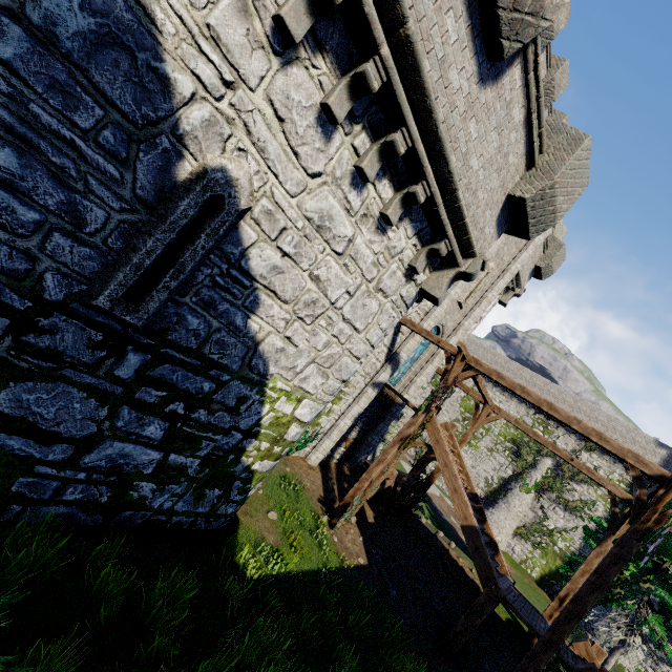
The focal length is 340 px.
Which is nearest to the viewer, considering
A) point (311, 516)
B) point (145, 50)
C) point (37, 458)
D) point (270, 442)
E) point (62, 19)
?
point (62, 19)

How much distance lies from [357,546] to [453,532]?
15.2 m

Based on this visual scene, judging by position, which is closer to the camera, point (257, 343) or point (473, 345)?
point (257, 343)

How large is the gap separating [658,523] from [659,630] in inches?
342

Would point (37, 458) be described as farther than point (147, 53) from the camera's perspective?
Yes

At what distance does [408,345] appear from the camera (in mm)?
15320

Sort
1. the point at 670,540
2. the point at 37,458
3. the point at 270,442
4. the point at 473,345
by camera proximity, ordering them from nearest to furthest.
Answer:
1. the point at 37,458
2. the point at 270,442
3. the point at 670,540
4. the point at 473,345

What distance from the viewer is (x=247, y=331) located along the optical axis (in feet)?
18.2

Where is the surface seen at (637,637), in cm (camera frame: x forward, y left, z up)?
(1263, -1135, -1135)

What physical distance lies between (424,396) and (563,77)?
3231cm

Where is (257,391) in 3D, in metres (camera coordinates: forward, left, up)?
(6.30, 1.47, -1.03)

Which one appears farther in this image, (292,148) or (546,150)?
(546,150)

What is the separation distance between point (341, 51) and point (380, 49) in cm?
52

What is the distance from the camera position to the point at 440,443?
12.7m

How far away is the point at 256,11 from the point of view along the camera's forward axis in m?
3.67

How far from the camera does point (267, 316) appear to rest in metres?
5.63

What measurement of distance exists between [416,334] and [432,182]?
33.1 ft

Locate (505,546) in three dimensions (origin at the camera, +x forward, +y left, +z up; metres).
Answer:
(31.31, -15.80, -19.62)

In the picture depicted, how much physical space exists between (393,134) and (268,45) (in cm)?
205

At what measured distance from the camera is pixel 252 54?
12.6ft

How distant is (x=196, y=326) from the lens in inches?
196

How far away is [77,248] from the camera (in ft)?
12.2

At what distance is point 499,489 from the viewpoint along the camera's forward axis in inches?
1312
